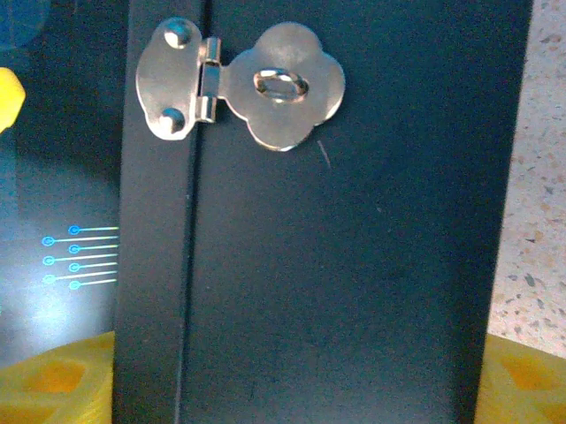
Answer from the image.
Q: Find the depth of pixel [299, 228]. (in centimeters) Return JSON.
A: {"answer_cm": 6.7}
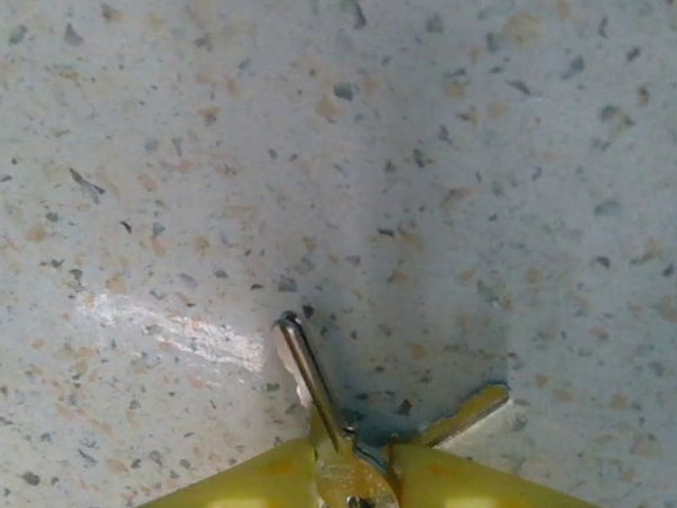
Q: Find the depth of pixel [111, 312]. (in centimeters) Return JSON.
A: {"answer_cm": 9.2}
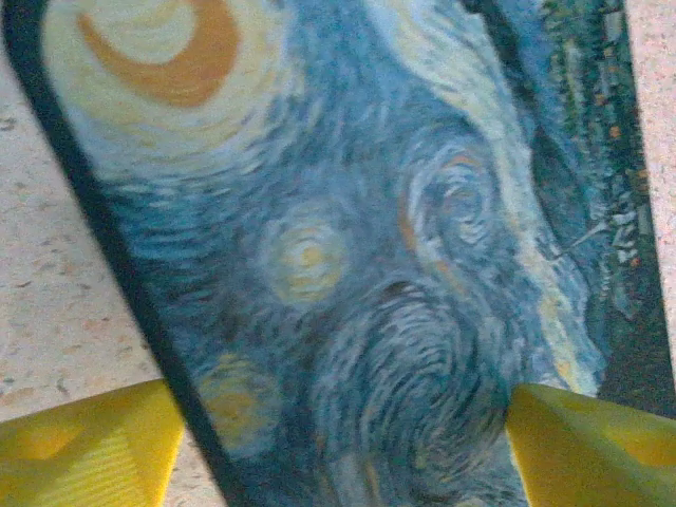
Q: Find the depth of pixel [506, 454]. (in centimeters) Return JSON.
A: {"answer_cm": 9.2}
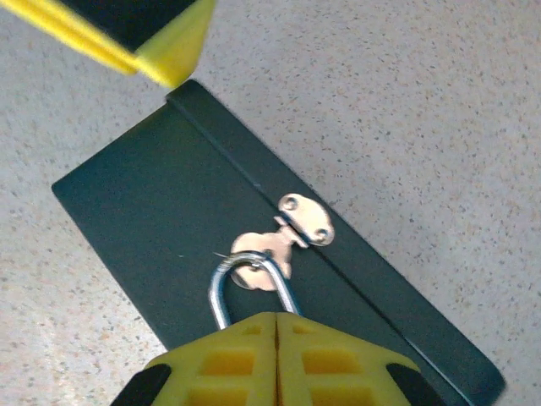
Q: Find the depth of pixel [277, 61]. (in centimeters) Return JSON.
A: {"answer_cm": 31.3}
